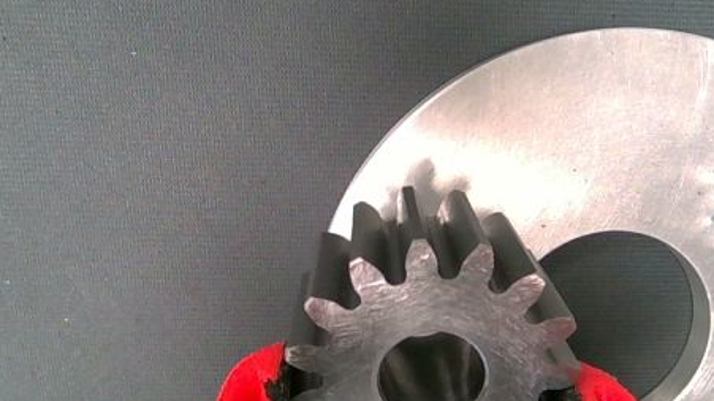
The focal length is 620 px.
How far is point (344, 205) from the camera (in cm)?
12.2
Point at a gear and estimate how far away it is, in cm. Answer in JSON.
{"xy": [436, 347], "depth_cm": 9.8}
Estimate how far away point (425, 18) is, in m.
0.124
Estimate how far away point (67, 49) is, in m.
0.124
